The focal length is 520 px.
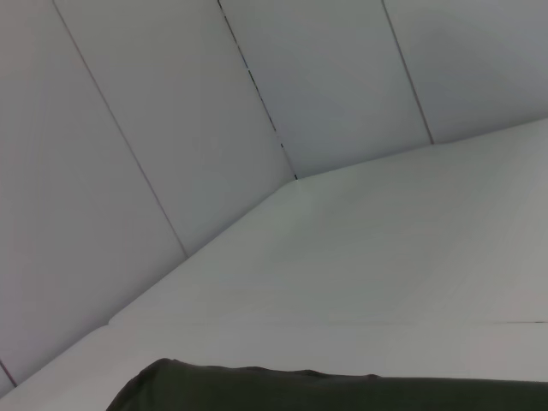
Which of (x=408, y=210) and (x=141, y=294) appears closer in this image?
(x=408, y=210)

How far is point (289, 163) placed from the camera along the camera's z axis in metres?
1.293

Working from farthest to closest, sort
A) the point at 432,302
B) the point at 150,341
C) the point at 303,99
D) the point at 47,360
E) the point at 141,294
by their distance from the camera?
the point at 303,99 > the point at 141,294 > the point at 47,360 > the point at 150,341 > the point at 432,302

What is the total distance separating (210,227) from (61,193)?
1.049 feet

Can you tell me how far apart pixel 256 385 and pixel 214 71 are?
32.95 inches

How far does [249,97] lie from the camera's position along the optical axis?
1237mm

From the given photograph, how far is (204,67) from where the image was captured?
3.785ft

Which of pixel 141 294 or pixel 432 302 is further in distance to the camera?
pixel 141 294

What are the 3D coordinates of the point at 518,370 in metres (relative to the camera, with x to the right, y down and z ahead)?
(0.169, 0.115, 0.370)

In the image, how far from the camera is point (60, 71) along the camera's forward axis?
36.71 inches

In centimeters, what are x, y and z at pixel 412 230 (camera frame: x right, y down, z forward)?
(17.6, 3.0, 68.7)

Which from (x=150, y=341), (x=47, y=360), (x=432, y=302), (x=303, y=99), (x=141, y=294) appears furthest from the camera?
(x=303, y=99)

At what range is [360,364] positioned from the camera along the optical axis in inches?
18.02

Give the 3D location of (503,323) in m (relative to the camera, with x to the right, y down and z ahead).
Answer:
(0.183, 0.094, 0.427)

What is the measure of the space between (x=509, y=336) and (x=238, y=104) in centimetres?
91.7

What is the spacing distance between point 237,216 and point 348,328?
2.227ft

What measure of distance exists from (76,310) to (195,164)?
381 millimetres

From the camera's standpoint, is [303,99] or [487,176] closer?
[487,176]

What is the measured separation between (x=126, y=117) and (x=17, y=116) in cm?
19.7

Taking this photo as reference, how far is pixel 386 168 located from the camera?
103.0 cm

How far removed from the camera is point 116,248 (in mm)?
963

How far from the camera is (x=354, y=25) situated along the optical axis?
39.69 inches

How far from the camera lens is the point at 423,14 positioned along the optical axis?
0.918m
